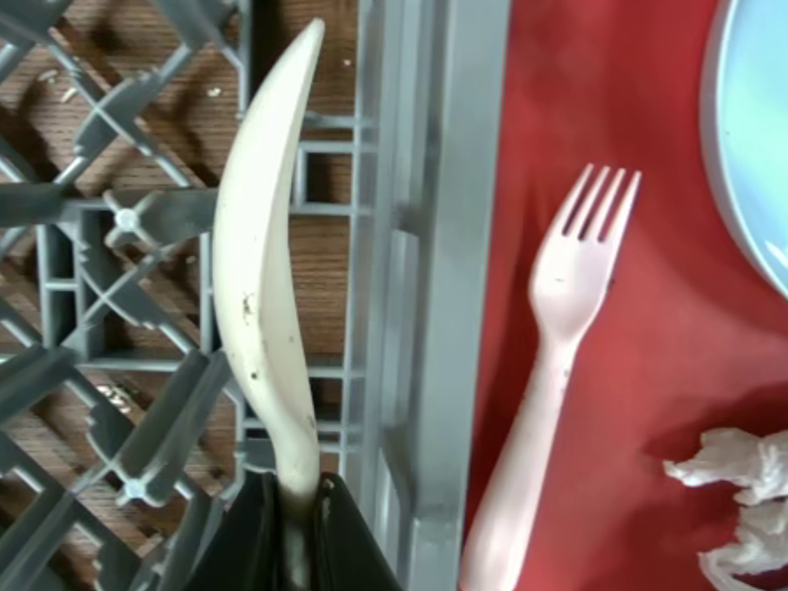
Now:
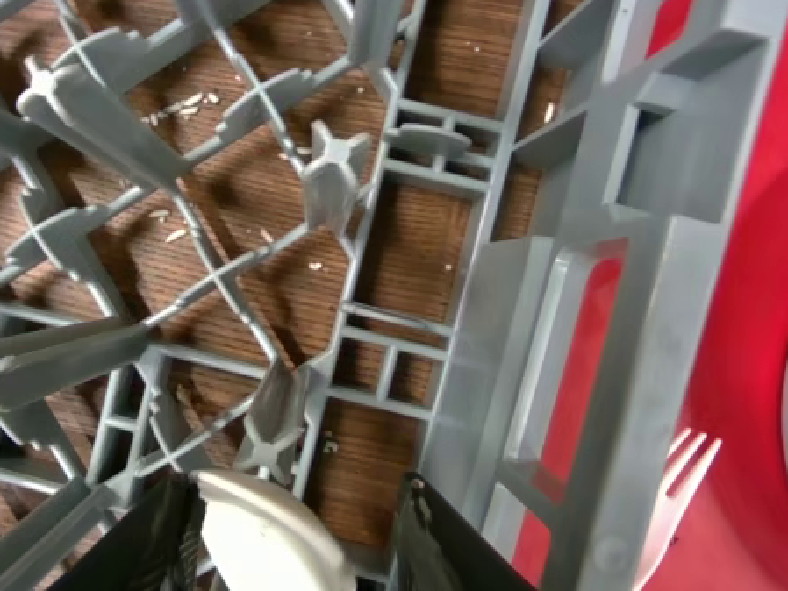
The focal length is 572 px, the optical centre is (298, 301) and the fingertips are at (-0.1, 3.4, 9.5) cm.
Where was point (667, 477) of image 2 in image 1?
[592, 219]
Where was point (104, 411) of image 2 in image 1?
[41, 276]
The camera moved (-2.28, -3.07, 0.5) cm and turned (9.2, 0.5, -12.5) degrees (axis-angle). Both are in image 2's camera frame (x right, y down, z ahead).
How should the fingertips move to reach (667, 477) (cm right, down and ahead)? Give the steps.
In image 1: (592, 219)
Lens distortion: small
Corrected for the turn = (592, 219) rotated by (-9.2, -0.5, 12.5) degrees = (586, 375)
Disparity in y = 375 - 477 = -102 px
Pixels from centre = 375 - 301 = 74 px
Depth = (focal length × move down - pixels from centre × move ahead) / disparity = (572 × (-3.07) - 74 × 0.5) / (-102) = (-1756.04 - 37) / (-102) = -1793.04 / (-102) = 17.6 cm
Right of the camera ≈ 11.5 cm
Down from the camera ≈ 5.5 cm
Offset = (right, down, depth) - fingertips = (11.5, 5.5, 17.6) - (-0.1, 3.4, 9.5) = (11.6, 2.1, 8.1) cm
Would closing now pinch that exact spot? no
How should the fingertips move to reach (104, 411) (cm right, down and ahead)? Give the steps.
In image 1: (41, 276)
Lens distortion: small
Corrected for the turn = (41, 276) rotated by (-9.2, -0.5, 12.5) degrees = (37, 312)
Disparity in y = 312 - 411 = -99 px
Pixels from centre = 312 - 301 = 11 px
Depth = (focal length × move down - pixels from centre × move ahead) / disparity = (572 × (-3.07) - 11 × 0.5) / (-99) = (-1756.04 - 5.5) / (-99) = -1761.54 / (-99) = 17.8 cm
Right of the camera = (x - centre x) × depth / focal length = (104 - 298) × 17.8 / 572 = -6.0 cm
Down from the camera = (y - centre y) × depth / focal length = (411 - 301) × 17.8 / 572 = 3.4 cm
Offset = (right, down, depth) - fingertips = (-6.0, 3.4, 17.8) - (-0.1, 3.4, 9.5) = (-5.9, 0.0, 8.3) cm
Would closing now pinch that exact spot? no
